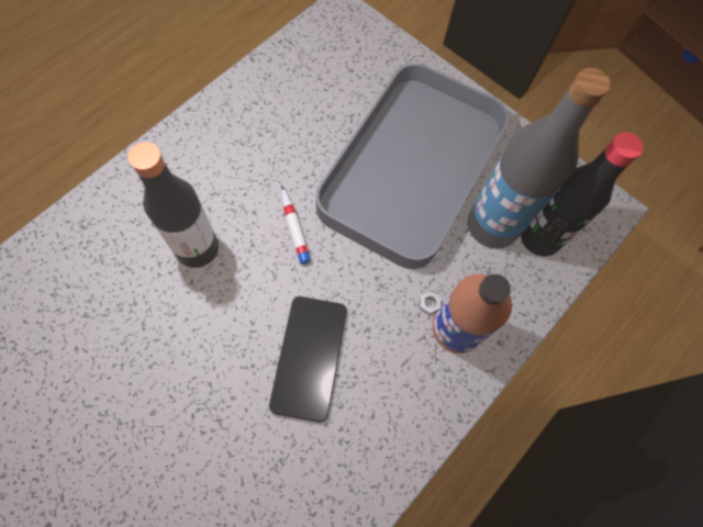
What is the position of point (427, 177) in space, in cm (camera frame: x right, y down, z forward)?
(11.2, -12.6, 78.3)

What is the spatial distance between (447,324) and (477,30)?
1577 millimetres

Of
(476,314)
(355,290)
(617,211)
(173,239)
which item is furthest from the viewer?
(617,211)

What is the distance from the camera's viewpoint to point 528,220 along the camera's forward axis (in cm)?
66.9

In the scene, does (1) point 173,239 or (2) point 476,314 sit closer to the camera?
(2) point 476,314

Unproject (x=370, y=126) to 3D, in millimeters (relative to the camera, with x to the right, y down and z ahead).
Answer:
(29, -207, 810)

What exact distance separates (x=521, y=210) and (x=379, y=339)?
239 millimetres

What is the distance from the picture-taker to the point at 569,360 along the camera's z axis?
5.386 feet

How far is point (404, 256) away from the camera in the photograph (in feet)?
2.30

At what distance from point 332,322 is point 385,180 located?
0.23m

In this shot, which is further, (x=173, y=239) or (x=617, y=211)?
(x=617, y=211)

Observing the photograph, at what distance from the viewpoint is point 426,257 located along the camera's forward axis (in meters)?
0.70

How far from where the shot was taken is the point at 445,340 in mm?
669

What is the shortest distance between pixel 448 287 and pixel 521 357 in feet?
0.42

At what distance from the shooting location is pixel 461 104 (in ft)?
2.73

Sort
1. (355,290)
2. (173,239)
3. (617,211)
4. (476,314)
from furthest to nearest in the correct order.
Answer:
(617,211), (355,290), (173,239), (476,314)

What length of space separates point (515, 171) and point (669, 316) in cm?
141.8

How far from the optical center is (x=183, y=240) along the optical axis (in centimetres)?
63.5

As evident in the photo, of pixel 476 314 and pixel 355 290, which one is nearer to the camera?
pixel 476 314

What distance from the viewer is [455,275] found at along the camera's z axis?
2.406 ft

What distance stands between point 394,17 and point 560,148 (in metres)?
1.77

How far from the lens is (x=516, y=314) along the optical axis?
71.7 centimetres

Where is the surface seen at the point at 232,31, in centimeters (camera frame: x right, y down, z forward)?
(-45.5, -88.8, 204.0)
